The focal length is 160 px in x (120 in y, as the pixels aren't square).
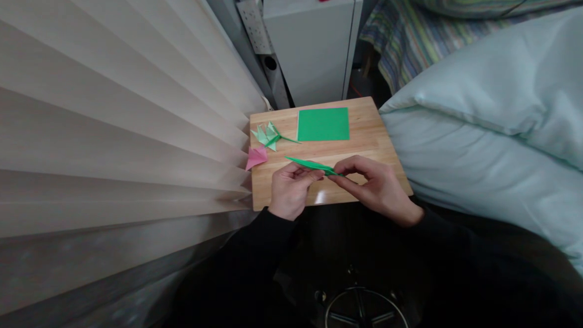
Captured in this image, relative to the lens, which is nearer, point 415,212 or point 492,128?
point 415,212

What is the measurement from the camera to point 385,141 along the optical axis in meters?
0.408

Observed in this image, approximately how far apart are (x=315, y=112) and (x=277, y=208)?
40.0cm

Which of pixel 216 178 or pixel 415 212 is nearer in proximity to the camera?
pixel 415 212

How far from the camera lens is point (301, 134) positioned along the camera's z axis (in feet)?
1.535

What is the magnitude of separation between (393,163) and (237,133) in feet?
1.447

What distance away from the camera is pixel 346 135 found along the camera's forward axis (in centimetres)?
43.8

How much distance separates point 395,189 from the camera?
193 mm

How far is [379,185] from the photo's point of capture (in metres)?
0.193

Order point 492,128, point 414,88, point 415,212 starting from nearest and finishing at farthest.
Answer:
1. point 415,212
2. point 492,128
3. point 414,88

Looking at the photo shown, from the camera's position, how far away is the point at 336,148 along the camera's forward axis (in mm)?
431

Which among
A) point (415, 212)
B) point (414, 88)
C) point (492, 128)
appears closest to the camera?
point (415, 212)

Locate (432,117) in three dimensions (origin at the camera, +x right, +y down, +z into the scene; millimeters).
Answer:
(334, -148, 339)

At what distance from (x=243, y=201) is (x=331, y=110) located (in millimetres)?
470

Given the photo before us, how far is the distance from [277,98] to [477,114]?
30.34 inches

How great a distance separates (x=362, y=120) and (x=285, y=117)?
0.236 metres

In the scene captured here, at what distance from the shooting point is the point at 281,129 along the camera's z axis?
19.23 inches

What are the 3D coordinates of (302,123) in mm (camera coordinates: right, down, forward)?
(34, -166, 481)

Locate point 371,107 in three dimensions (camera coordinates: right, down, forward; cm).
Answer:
(24.0, -22.6, 44.7)

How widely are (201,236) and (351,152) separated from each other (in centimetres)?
41.6

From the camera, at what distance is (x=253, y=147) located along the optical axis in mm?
488

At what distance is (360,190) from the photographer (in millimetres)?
206
